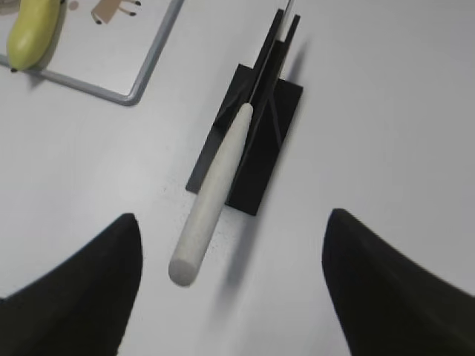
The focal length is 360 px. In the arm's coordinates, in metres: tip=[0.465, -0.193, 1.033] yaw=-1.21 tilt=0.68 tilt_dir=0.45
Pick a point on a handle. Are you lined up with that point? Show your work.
Handle: at (191, 246)
Going straight down, the gripper lands at: (247, 250)
Gap right in the image ≈ -0.032 m
Gap up in the image ≈ 0.001 m
Image right, in the arm's axes = (cos(yaw), sin(yaw)) = (cos(-1.21), sin(-1.21)) = (0.353, -0.936)
Image up, in the arm's axes = (-sin(yaw), cos(yaw)) = (0.936, 0.353)
Move = gap right · image right + gap up · image up = -0.032 · (0.353, -0.936) + 0.001 · (0.936, 0.353) = (-0.010, 0.030) m
New position = tip + move = (0.465, -0.193) + (-0.010, 0.030) = (0.455, -0.163) m
Length of the move = √((-0.010)² + 0.030²) = 0.032 m
Lined up (within 0.02 m)? 0.032 ≥ 0.02, so no
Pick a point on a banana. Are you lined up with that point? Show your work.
Banana: at (30, 36)
Going straight down, the gripper lands at: (247, 250)
Gap right in the image ≈ -0.217 m
Gap up in the image ≈ 0.213 m
Image right, in the arm's axes = (cos(yaw), sin(yaw)) = (cos(-1.21), sin(-1.21)) = (0.353, -0.936)
Image up, in the arm's axes = (-sin(yaw), cos(yaw)) = (0.936, 0.353)
Move = gap right · image right + gap up · image up = -0.217 · (0.353, -0.936) + 0.213 · (0.936, 0.353) = (0.123, 0.278) m
New position = tip + move = (0.465, -0.193) + (0.123, 0.278) = (0.588, 0.085) m
Length of the move = √(0.123² + 0.278²) = 0.304 m
Lined up (within 0.02 m)? 0.304 ≥ 0.02, so no
